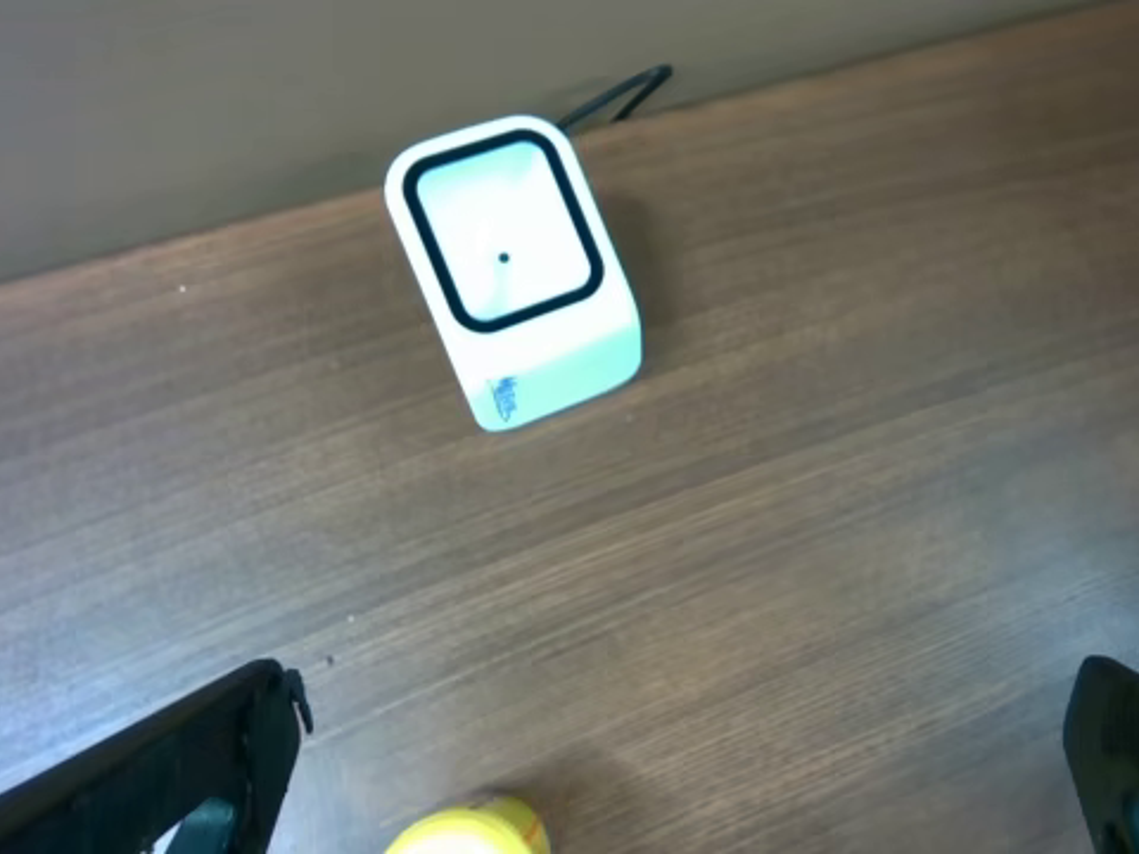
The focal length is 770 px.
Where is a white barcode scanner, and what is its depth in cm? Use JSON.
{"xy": [490, 198], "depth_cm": 35.1}
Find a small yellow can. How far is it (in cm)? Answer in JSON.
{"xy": [501, 817], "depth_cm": 27.9}
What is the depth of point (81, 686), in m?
0.341
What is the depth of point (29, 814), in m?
0.061
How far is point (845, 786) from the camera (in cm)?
35.3
